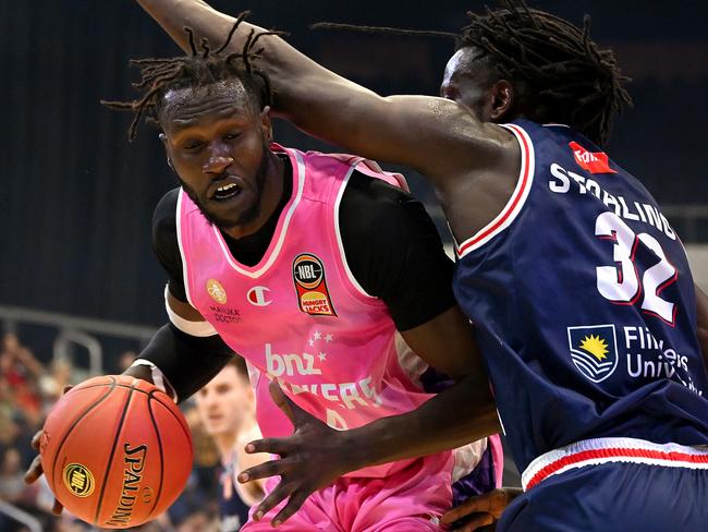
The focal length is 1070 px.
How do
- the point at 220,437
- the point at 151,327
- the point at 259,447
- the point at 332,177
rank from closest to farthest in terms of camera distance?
the point at 259,447 < the point at 332,177 < the point at 220,437 < the point at 151,327

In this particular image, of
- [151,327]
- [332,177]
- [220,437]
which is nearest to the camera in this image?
[332,177]

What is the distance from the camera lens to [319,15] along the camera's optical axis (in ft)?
34.4

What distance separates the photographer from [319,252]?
8.66 ft

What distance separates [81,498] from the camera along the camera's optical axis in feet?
9.03

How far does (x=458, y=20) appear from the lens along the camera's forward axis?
10.1m

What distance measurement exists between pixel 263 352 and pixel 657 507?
3.71 feet

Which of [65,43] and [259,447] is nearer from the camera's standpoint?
[259,447]

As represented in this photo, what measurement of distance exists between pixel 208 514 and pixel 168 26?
5159mm

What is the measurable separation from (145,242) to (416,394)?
772cm

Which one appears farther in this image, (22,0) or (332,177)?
(22,0)

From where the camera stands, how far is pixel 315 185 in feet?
8.84

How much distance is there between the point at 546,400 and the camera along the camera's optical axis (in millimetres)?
2273

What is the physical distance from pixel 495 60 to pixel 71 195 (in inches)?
320

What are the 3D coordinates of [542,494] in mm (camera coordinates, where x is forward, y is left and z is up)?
(2242, -396, -478)

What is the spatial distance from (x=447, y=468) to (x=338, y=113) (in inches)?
40.4

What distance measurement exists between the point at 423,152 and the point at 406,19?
8272 mm

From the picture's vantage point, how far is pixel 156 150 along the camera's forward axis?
33.8 feet

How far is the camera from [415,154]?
2477 millimetres

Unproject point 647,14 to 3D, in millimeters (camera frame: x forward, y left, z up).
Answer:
(10508, -2883, 2466)

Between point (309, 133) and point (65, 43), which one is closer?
point (309, 133)

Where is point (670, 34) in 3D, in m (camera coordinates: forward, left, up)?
(10.43, -3.08, 2.26)

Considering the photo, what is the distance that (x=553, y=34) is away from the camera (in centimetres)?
282
